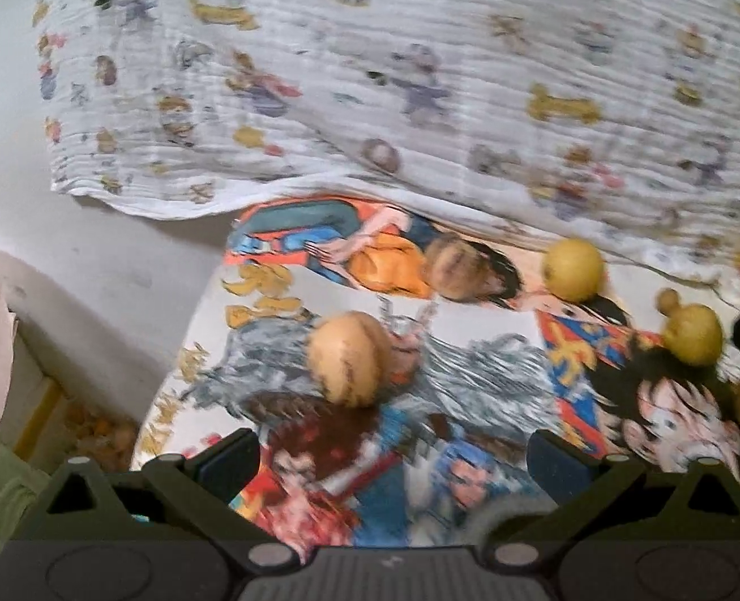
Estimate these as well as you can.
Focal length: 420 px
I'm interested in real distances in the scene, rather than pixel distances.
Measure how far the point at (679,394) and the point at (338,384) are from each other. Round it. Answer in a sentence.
The vector from the point at (679,394) to the point at (338,384) has a length of 27 cm.

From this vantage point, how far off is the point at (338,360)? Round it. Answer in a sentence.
The distance between the camera and the point at (338,360) comes out to 23 cm.

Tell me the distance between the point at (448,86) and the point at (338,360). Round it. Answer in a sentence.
distance from the point at (448,86) to the point at (338,360) is roughly 24 cm

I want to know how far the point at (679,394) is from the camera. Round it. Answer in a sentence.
From the lens, the point at (679,394) is about 27 cm away.

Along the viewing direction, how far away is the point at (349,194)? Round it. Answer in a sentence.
The point at (349,194) appears at a camera distance of 39 cm.

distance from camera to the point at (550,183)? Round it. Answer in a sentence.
The range from the camera to the point at (550,183) is 35 cm.

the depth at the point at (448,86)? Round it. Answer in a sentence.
In camera coordinates, the point at (448,86) has a depth of 31 cm.

